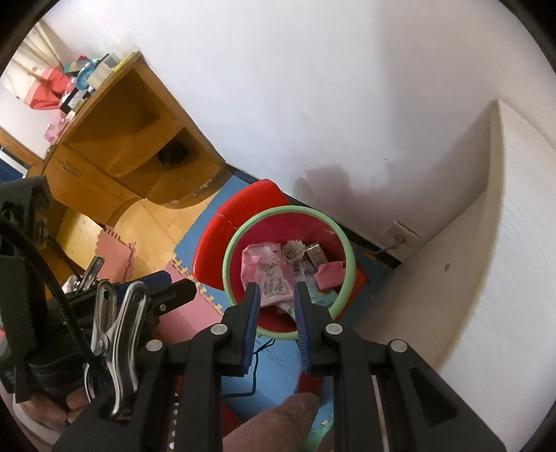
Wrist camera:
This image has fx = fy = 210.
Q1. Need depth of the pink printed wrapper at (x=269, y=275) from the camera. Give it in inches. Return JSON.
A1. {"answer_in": 17.5}

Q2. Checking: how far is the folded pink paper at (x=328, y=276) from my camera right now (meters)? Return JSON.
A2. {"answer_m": 0.480}

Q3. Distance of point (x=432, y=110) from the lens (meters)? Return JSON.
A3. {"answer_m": 0.169}

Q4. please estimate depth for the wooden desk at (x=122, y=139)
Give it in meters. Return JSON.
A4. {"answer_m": 0.742}

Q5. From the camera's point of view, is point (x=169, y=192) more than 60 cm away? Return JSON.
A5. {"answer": true}

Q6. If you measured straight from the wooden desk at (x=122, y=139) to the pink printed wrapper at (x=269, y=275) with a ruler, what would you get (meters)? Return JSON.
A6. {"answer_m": 0.938}

